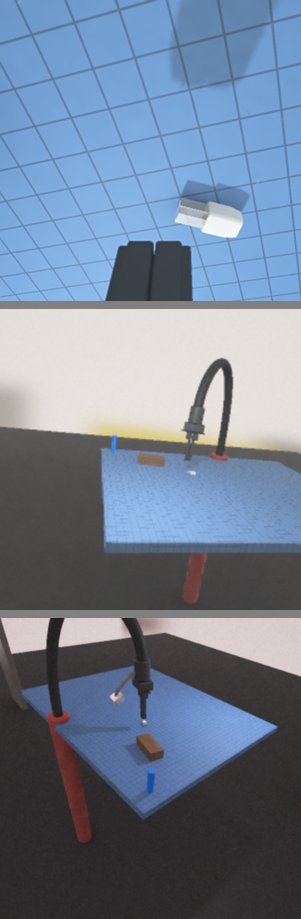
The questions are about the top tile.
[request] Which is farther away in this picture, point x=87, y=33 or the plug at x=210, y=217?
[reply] plug at x=210, y=217
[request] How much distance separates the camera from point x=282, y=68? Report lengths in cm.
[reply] 12.5
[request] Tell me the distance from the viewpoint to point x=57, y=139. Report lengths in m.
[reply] 0.156
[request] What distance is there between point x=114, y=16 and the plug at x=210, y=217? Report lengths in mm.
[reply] 102
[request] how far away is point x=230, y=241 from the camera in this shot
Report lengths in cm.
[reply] 17.8
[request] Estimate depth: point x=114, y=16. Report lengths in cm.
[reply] 12.4
